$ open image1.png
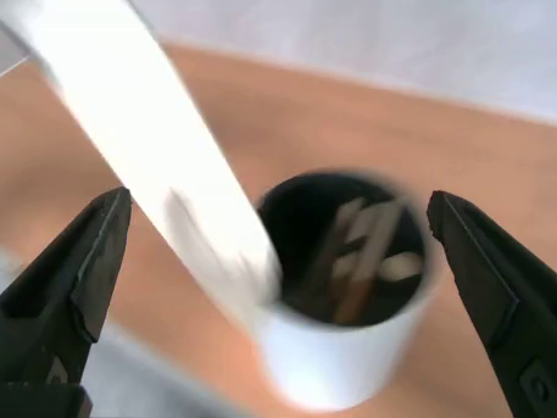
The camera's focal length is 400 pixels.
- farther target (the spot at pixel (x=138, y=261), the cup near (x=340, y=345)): spot at pixel (x=138, y=261)
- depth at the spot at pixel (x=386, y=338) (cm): 29.0
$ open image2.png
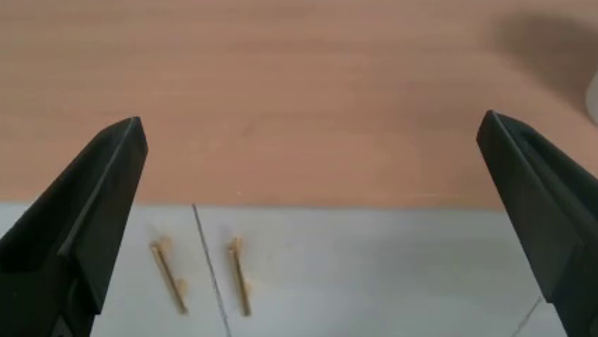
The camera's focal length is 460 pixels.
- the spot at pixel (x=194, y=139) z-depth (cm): 47.9
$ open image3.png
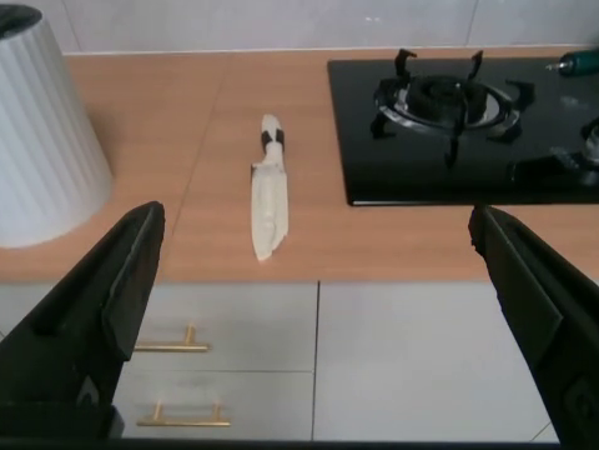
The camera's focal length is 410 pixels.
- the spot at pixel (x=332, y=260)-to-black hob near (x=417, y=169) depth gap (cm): 10.6
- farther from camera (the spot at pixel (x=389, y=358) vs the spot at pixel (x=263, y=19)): spot at pixel (x=263, y=19)
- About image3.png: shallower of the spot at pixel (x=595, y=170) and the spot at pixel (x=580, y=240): spot at pixel (x=580, y=240)
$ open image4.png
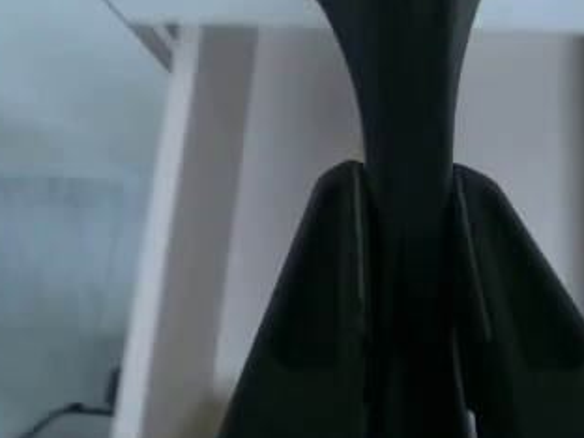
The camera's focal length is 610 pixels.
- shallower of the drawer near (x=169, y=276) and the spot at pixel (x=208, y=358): drawer near (x=169, y=276)
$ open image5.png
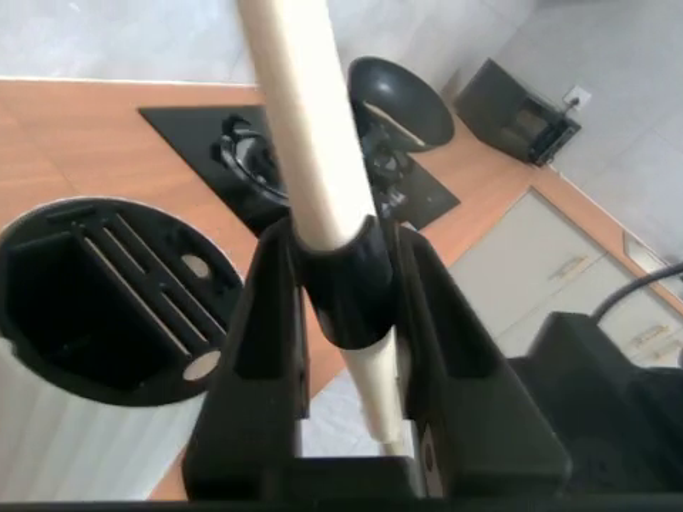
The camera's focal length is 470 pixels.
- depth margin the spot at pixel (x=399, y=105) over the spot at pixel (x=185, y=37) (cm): 32.7
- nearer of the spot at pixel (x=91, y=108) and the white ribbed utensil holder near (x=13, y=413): white ribbed utensil holder near (x=13, y=413)
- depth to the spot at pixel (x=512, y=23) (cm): 173.4
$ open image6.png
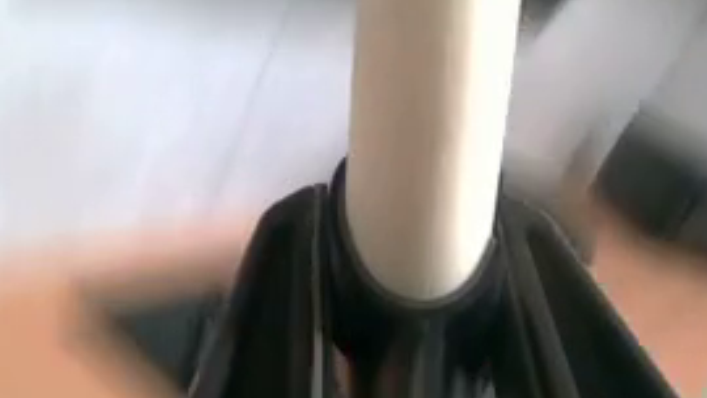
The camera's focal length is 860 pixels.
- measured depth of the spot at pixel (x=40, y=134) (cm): 83.9
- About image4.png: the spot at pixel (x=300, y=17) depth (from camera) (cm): 38.2
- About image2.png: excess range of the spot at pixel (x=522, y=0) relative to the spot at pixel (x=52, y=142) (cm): 24.2
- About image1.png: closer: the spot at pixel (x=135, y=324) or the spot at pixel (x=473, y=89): spot at pixel (x=135, y=324)
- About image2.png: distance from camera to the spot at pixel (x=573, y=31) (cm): 64.4
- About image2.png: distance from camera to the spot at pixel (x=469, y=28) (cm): 65.2
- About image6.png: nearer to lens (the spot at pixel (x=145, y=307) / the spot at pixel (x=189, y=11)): spot at pixel (x=189, y=11)
